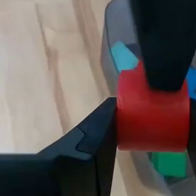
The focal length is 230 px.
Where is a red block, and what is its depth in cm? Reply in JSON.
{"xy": [152, 116], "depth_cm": 9.1}
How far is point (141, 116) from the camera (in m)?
0.091
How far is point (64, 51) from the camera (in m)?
0.279
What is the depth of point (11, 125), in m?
0.228
